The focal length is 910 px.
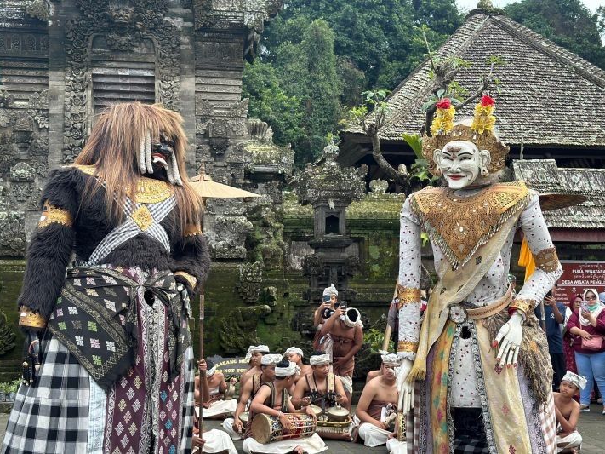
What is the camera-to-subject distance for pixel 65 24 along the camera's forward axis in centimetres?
1750

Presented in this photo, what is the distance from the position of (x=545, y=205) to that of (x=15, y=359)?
32.5 ft

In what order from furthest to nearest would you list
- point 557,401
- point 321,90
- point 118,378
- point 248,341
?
point 321,90, point 248,341, point 557,401, point 118,378

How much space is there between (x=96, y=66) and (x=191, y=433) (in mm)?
14147

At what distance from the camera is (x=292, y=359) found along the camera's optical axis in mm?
9640

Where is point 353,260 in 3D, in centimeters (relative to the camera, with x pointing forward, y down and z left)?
(1248, 46, -70)

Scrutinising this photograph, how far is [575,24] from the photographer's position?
132ft

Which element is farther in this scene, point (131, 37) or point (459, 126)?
point (131, 37)

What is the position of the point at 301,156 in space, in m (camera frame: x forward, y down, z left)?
(34.19, -2.67, 0.03)

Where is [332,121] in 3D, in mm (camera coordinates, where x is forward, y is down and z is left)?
(34695, -4042, -1140)

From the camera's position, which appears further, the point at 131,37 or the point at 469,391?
the point at 131,37

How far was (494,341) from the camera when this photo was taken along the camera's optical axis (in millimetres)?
4373

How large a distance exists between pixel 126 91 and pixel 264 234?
13.2ft

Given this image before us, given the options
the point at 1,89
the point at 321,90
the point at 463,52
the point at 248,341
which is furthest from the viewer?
the point at 321,90

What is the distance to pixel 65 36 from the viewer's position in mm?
17503

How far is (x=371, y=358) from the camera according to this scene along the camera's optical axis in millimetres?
11685

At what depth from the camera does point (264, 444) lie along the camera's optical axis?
8.36 meters

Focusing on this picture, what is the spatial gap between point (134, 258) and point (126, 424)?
799 mm

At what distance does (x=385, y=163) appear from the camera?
43.2 ft

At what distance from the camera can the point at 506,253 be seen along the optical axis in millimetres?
4639

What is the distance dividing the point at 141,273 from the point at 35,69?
1429 centimetres

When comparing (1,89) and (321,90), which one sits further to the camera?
(321,90)

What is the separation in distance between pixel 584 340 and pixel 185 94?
31.6 ft
